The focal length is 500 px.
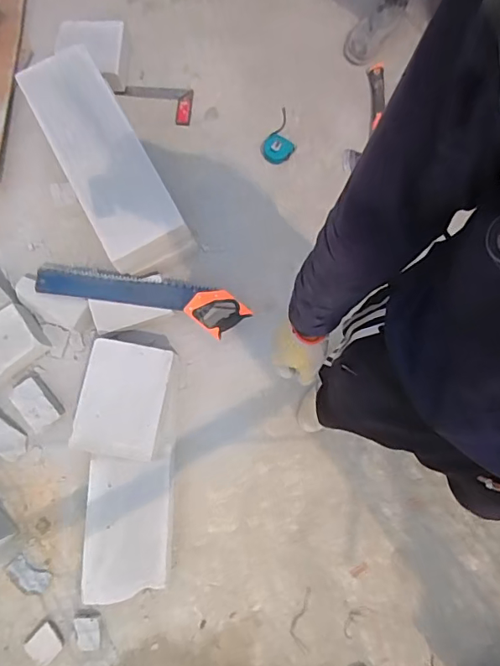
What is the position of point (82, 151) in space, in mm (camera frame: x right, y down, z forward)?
(-405, -439, 1200)

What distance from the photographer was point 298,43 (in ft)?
4.832

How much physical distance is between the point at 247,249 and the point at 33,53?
0.913m

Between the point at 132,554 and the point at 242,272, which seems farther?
the point at 242,272

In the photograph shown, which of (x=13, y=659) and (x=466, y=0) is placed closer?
(x=466, y=0)

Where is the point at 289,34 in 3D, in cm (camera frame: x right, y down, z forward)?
(11.9, -89.3, 148.5)

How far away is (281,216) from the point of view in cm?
139.6

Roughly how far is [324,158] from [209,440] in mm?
843

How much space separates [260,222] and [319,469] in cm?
68.2

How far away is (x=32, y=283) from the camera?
1.298 meters

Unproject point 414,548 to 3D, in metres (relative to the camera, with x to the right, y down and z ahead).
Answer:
(0.403, 0.529, 1.220)

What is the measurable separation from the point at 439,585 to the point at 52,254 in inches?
53.35

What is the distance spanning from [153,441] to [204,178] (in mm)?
713

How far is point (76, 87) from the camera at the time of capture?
123.1cm

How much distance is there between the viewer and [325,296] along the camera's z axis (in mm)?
545

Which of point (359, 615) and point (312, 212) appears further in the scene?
point (312, 212)

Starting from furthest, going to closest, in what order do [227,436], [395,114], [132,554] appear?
[227,436], [132,554], [395,114]

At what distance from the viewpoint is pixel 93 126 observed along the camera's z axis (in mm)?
1217

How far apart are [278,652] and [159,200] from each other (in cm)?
112.3

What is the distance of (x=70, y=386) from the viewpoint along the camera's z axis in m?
1.333

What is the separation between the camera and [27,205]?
55.07 inches

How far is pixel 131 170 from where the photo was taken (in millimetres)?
1211

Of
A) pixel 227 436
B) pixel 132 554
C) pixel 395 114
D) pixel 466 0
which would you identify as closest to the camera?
pixel 466 0
